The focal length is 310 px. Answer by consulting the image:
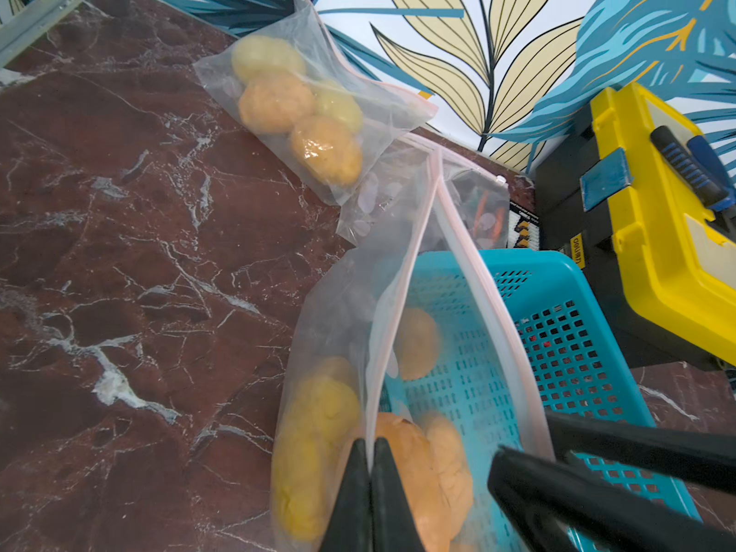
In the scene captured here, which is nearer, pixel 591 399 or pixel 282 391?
pixel 282 391

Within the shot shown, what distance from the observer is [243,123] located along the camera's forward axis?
37.7 centimetres

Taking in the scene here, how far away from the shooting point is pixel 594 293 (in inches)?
13.94

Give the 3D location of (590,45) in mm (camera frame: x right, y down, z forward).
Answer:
(317, -308, 436)

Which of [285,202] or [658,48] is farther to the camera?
[658,48]

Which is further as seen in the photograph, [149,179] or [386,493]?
[149,179]

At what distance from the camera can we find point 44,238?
0.271m

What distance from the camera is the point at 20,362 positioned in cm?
23.4

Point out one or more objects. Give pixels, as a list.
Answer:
- clear zipper bag (349, 307)

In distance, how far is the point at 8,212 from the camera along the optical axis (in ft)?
0.885

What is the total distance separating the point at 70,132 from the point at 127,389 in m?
0.258

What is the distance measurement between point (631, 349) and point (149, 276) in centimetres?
53.3

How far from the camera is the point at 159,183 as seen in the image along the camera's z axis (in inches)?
12.87

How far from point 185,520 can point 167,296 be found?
0.559ft

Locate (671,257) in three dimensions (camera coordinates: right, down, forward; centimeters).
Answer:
(29.4, -1.7, 29.8)

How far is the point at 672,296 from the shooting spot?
293 millimetres

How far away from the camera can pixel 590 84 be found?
47.7 cm

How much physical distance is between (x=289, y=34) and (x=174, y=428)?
1.392 ft
